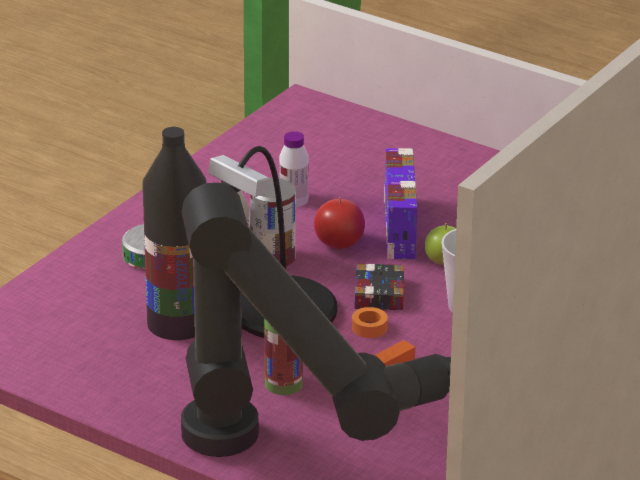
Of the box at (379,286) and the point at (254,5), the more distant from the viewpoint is the point at (254,5).
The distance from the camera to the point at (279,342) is 11.2 ft.
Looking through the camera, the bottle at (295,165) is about 12.6 ft away.
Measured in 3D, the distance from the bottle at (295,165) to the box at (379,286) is 1.0 ft.
